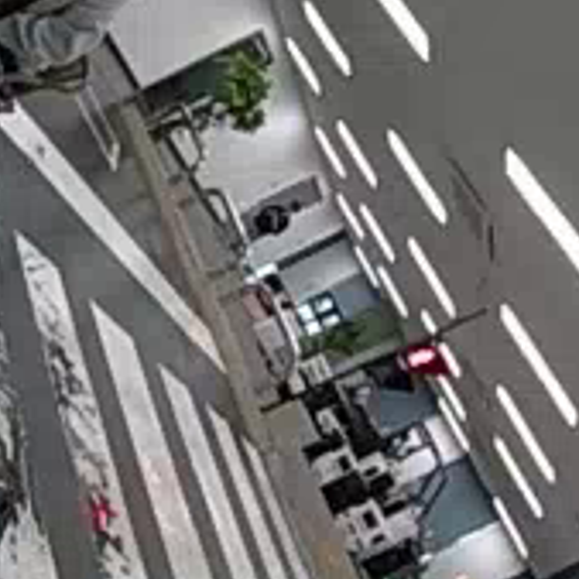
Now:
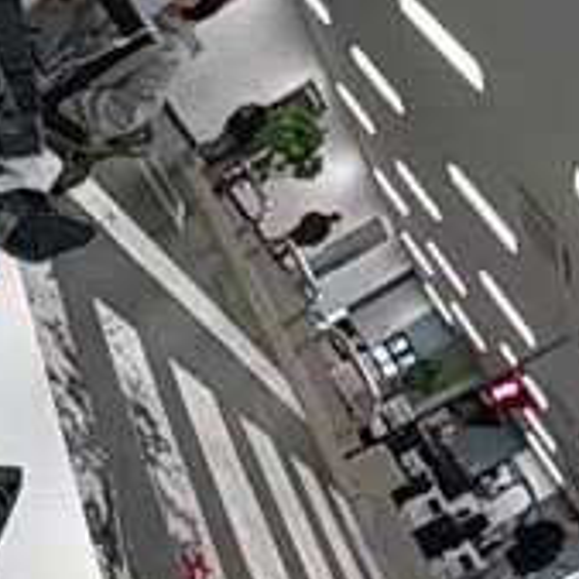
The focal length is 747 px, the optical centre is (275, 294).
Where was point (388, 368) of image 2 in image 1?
[312, 326]
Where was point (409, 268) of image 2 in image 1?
[341, 230]
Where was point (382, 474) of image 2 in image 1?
[295, 430]
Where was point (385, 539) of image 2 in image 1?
[293, 493]
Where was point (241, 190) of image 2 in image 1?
[179, 136]
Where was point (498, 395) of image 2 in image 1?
[414, 361]
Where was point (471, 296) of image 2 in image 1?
[398, 262]
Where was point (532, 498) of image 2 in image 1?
[438, 461]
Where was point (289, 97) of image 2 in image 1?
[236, 46]
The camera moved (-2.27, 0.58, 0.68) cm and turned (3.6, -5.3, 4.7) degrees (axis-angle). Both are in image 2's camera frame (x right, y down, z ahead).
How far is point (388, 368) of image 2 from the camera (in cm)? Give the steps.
In image 1: (312, 326)
Lens distortion: small
Corrected for the turn = (312, 326) rotated by (-3.6, 5.3, -4.7) degrees = (387, 368)
Parallax in x = 387 − 388 = -1 px, too small to triangulate
Depth by eye ≈ 774.7 cm
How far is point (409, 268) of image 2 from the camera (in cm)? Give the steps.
In image 1: (341, 230)
Lens distortion: small
Corrected for the turn = (341, 230) rotated by (-3.6, 5.3, -4.7) degrees = (407, 268)
Parallax in x = 407 − 409 = -2 px, too small to triangulate
Depth by eye ≈ 769.8 cm
